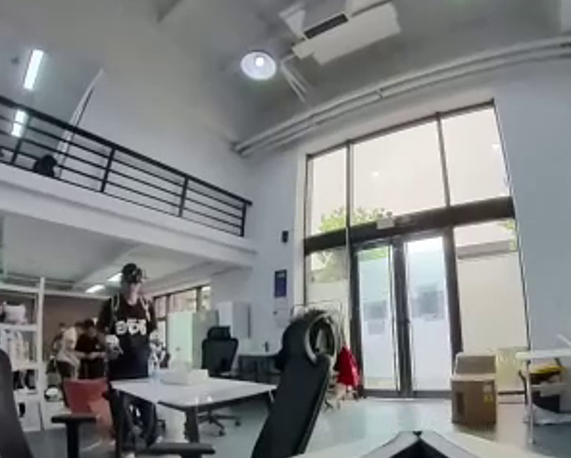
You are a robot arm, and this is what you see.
depth to pixel (323, 414)	10.2 feet.
pixel (368, 228)–pixel (345, 264) distance	2.2 feet.
straight-line distance pixel (487, 201) to pixel (323, 414)	11.5 feet.
foreground pick, pixel (487, 201) vs pixel (441, 39)	Pixel (487, 201).
lens-to-pixel (177, 305) distance	24.1 feet.
dist pixel (420, 49) to pixel (177, 305)	24.0 feet.
